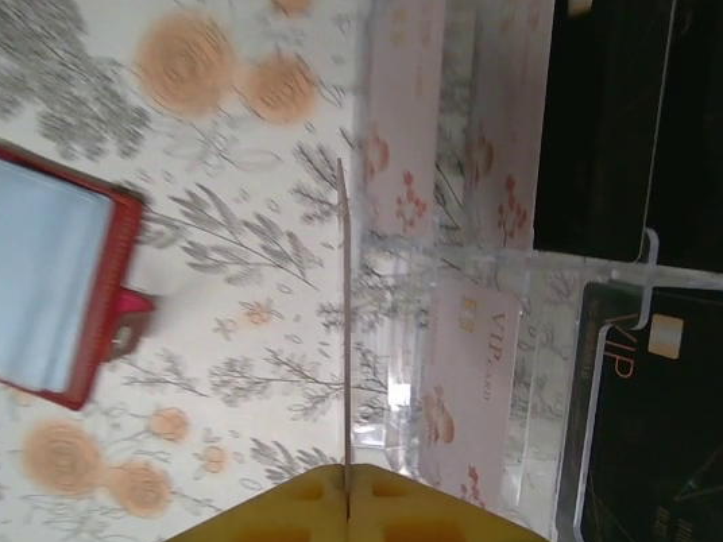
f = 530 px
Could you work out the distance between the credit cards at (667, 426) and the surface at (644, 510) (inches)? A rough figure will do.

1 in

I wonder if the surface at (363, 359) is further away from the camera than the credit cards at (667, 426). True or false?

true

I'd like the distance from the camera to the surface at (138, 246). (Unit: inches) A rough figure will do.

9 in

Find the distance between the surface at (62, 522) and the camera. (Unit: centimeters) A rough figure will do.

25 cm

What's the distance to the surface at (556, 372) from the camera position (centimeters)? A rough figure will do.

24 cm

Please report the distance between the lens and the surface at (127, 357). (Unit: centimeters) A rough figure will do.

24 cm

